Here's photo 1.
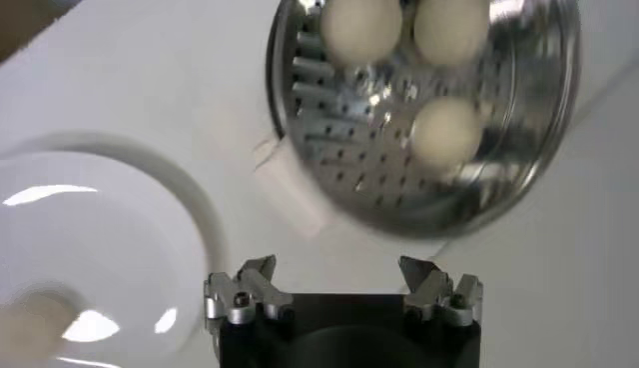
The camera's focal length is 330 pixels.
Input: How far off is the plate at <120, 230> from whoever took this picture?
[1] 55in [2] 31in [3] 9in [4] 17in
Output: 4
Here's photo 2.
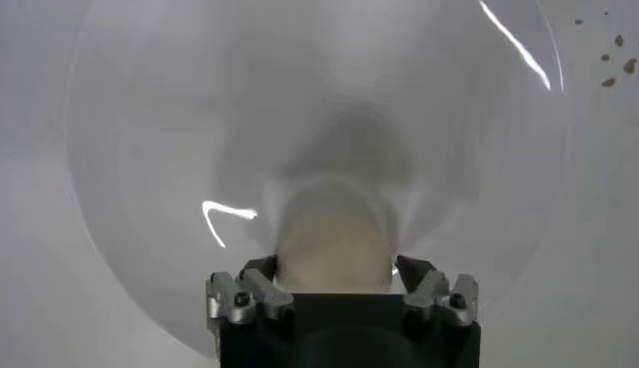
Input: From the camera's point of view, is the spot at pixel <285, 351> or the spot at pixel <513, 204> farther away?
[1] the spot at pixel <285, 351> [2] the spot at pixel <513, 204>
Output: 2
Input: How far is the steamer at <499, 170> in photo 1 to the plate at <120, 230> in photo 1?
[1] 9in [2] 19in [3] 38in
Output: 2
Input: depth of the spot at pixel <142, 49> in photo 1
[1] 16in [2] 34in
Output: 1
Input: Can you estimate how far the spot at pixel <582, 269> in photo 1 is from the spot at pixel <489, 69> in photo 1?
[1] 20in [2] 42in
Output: 1
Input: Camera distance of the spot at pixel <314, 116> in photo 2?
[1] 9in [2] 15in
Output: 1
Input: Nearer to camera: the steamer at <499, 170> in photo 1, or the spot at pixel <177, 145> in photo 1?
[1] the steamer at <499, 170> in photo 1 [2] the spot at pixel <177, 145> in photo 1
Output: 1
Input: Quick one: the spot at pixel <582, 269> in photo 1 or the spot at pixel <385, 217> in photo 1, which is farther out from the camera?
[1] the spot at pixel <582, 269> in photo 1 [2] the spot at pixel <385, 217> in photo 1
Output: 1
